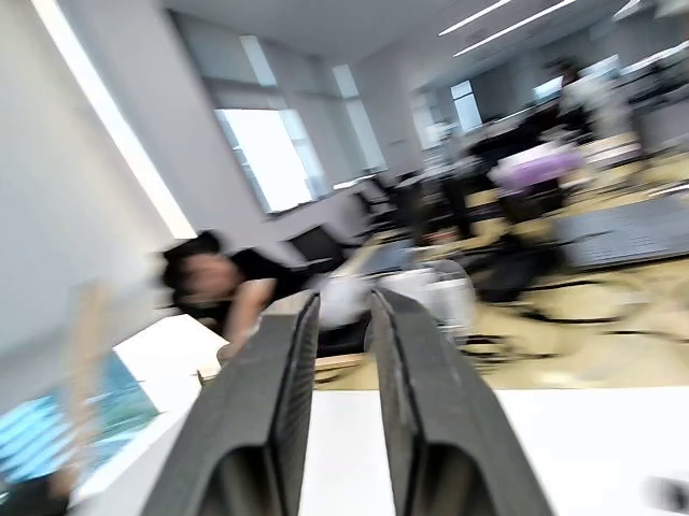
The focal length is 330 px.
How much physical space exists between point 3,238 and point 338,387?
147.1 cm

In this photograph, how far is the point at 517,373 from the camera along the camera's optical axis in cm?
42.5

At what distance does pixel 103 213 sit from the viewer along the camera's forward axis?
153.6 cm

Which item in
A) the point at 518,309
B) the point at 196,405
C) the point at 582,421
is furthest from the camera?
the point at 518,309

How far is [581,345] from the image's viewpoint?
1.411 ft

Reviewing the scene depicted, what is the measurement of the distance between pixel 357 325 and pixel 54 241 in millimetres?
1426

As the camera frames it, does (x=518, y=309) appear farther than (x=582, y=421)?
Yes

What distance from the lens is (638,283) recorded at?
50.0 cm

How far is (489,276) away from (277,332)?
678 mm

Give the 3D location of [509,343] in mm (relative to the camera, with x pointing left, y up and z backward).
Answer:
(-244, -98, -482)

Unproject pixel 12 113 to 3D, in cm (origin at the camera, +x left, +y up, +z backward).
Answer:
(134.3, 66.2, -128.5)

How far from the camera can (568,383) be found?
14.93 inches

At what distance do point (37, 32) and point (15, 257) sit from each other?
102.5 cm

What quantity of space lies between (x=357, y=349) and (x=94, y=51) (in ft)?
5.891

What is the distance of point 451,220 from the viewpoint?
41.90 inches

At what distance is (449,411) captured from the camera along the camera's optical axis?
5.2 centimetres

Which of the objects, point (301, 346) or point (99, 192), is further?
point (99, 192)

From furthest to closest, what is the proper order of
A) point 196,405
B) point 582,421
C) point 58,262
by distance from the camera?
1. point 58,262
2. point 582,421
3. point 196,405

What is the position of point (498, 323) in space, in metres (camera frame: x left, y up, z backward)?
(-0.258, -0.077, -0.545)

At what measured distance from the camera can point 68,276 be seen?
4.516 feet

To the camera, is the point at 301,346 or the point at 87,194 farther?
the point at 87,194

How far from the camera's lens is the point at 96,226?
150.0 centimetres
